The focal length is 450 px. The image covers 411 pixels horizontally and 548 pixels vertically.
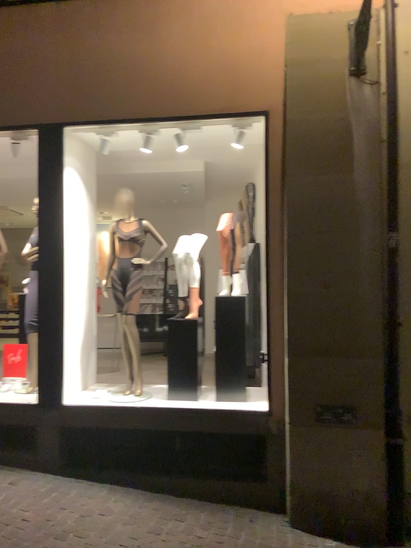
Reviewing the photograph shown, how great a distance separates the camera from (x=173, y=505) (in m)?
3.43

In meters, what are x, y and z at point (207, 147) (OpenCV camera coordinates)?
(0.03, -1.20, 4.54)

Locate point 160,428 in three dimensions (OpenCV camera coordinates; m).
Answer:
(-0.36, 1.32, 3.75)

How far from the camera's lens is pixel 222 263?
162 inches

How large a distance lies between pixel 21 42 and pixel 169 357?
3.02 metres

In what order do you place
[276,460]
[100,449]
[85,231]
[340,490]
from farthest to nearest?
[85,231] → [100,449] → [276,460] → [340,490]

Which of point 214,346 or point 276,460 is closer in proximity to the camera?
point 276,460

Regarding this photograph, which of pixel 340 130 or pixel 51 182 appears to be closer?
pixel 340 130

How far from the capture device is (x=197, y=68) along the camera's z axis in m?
3.73

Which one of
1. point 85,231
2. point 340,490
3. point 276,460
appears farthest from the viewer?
point 85,231

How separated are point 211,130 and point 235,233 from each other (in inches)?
35.9

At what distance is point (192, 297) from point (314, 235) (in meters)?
1.22

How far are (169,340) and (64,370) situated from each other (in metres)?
0.94

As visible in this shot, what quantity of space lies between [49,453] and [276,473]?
1.88 m

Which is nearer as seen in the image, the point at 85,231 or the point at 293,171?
the point at 293,171

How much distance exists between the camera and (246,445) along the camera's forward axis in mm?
3785

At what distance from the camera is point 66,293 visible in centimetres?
402

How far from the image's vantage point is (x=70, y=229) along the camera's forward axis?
13.5 ft

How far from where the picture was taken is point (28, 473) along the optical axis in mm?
3709

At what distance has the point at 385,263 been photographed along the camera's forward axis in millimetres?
3414

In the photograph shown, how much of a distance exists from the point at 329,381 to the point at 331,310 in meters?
0.52

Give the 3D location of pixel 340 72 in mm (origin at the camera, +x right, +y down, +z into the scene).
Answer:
(1061, -1526, 3553)

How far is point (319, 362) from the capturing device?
340 cm
